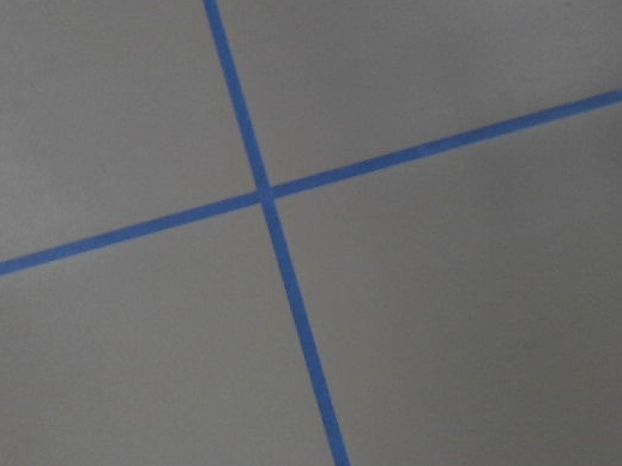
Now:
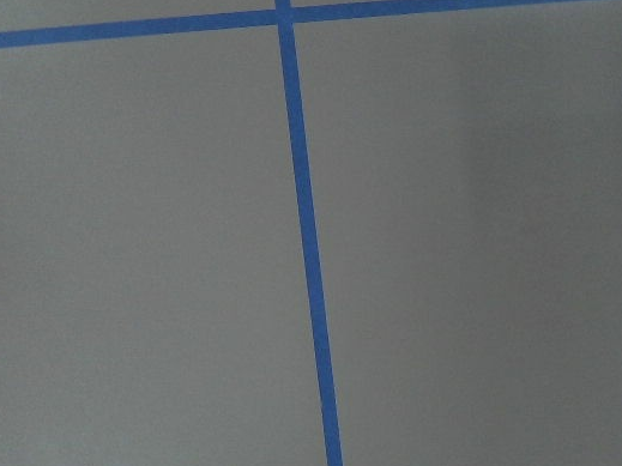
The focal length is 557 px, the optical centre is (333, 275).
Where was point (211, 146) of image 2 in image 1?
[220, 317]
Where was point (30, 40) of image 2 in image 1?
[57, 254]
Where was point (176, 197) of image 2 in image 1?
[194, 368]
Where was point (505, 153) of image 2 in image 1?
[492, 274]
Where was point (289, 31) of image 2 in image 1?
[272, 206]
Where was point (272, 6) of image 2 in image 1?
[253, 189]
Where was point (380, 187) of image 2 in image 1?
[379, 327]
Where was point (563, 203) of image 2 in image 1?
[561, 311]
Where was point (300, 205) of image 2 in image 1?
[307, 357]
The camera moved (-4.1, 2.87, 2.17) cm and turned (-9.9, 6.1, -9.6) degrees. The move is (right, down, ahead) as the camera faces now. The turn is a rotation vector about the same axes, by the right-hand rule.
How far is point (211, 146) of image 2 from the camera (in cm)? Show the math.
Match in image 1: (220, 317)
Lens distortion: small
Corrected for the turn = (220, 317) rotated by (9.9, -6.1, 9.6) degrees = (159, 195)
Shift in x = 159 − 211 = -52 px
Pixels from centre = 159 − 333 = -174 px
Depth = (focal length × move right − pixels from centre × move ahead) ÷ shift = (557 × (-4.1) − (-174) × 2.17) ÷ (-52) = (-2283.7 − (-377.58)) ÷ (-52) = -1906.12 ÷ (-52) = 36.7 cm
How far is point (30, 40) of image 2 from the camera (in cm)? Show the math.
Match in image 1: (57, 254)
Lens distortion: small
Corrected for the turn = (57, 254) rotated by (9.9, -6.1, 9.6) degrees = (-14, 96)
Shift in y = 96 − 40 = 56 px
Pixels from centre = 96 − 275 = -179 px
Depth = (focal length × move down − pixels from centre × move ahead) ÷ shift = (557 × 2.87 − (-179) × 2.17) ÷ 56 = (1598.59 − (-388.43)) ÷ 56 = 1987.02 ÷ 56 = 35.5 cm
